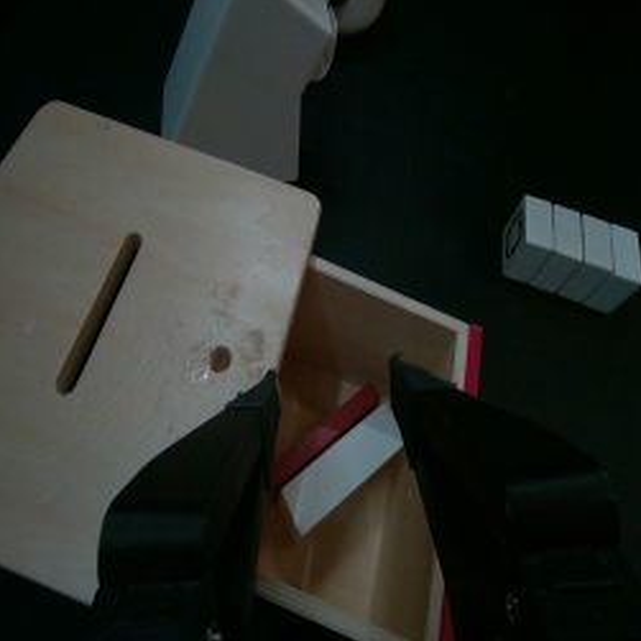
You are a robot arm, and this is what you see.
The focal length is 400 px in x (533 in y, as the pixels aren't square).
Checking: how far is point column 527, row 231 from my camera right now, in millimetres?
That's 308 millimetres.
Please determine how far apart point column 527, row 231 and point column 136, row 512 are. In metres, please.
Close to 0.32 metres.
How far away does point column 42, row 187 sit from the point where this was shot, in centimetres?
18 centimetres or so.
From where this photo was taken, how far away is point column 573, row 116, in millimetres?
Its depth is about 423 millimetres.
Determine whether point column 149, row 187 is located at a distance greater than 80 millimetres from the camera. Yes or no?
Yes
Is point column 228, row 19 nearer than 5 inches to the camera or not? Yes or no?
No
